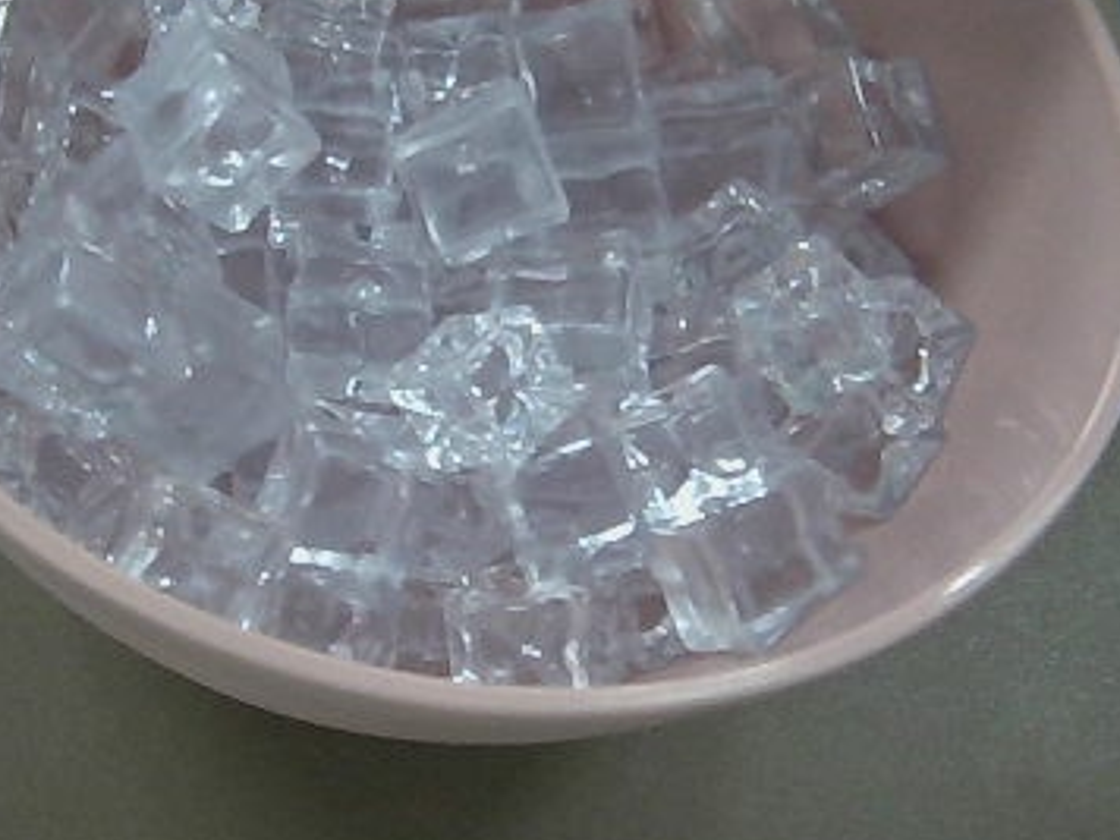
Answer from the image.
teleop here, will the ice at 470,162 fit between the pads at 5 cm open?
yes
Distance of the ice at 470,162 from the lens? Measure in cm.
23.6
